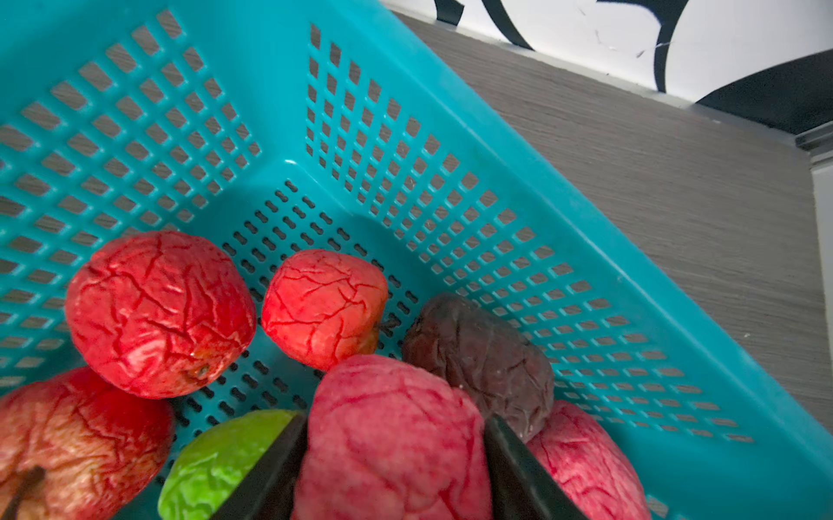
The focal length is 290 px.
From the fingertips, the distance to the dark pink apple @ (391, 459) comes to 0.024 m.
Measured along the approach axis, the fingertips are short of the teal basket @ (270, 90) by 0.107 m.
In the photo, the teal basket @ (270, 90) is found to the left of the gripper.
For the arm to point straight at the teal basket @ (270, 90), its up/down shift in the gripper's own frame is 0.094 m up.
